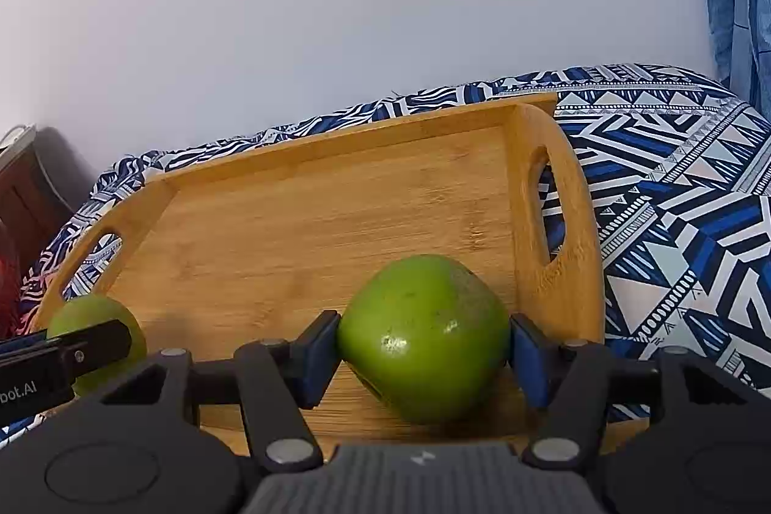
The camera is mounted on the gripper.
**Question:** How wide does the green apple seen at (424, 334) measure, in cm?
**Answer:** 4.5 centimetres.

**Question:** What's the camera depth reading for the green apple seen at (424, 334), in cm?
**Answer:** 11.2 centimetres.

